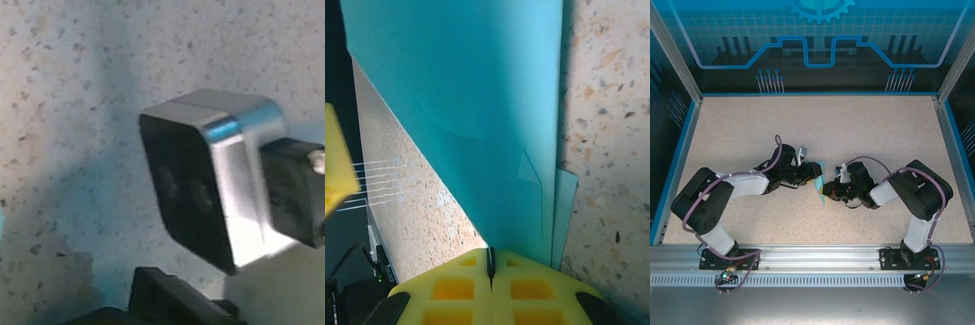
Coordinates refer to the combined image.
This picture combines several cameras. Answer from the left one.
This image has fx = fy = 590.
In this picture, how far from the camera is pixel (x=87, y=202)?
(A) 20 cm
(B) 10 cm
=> (A)
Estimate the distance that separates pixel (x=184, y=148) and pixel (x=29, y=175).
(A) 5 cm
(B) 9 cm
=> (A)
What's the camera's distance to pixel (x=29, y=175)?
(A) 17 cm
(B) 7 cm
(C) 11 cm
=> (A)
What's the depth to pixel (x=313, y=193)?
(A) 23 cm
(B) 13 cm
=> (B)
